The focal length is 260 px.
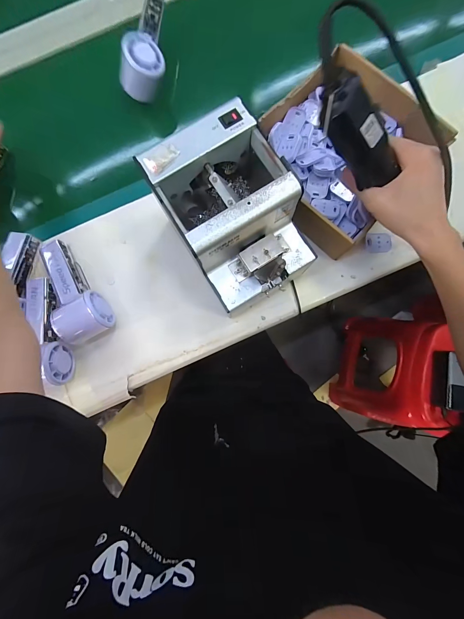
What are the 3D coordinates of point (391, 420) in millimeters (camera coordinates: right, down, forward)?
(559, 389, 911)

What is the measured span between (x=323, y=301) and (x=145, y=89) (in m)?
0.432

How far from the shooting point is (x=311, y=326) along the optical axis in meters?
1.093

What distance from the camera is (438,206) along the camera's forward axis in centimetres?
28.0

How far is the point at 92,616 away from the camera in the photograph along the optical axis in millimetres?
158

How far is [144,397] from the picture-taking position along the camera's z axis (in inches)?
42.75

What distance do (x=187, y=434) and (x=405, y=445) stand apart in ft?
3.022

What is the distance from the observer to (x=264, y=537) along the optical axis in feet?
1.232

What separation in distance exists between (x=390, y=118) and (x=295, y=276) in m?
0.258

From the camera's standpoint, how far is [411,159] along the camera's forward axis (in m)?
0.260

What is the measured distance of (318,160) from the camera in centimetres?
36.0

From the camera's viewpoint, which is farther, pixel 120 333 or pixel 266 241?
pixel 120 333

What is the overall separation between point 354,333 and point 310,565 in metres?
0.781

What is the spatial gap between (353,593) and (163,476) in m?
0.277

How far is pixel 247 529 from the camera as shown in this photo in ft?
1.241

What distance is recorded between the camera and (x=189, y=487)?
1.302 ft

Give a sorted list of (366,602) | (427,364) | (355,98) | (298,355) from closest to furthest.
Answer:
1. (355,98)
2. (366,602)
3. (427,364)
4. (298,355)

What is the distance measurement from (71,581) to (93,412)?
0.231m

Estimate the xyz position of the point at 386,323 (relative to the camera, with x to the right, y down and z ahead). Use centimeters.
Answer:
(62.7, 5.6, 105.8)

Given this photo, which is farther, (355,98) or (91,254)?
(91,254)

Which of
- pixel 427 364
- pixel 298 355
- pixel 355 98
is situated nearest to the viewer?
pixel 355 98

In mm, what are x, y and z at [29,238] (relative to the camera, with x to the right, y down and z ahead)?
(-299, -105, 385)

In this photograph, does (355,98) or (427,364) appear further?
(427,364)
